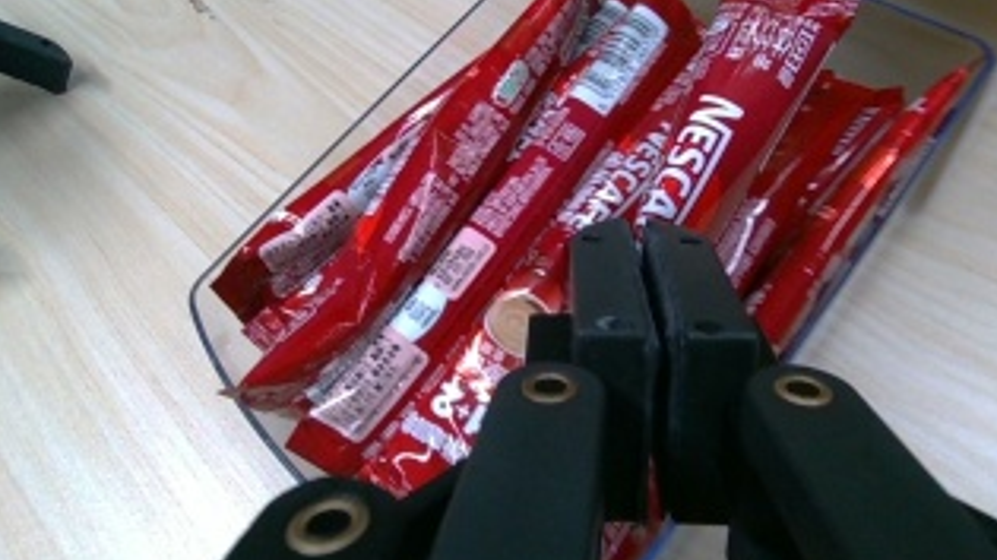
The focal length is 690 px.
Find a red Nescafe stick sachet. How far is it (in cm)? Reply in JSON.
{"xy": [308, 327], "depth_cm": 15.0}
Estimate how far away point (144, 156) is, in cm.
27.8
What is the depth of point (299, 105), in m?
0.285
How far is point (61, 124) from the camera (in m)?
0.293
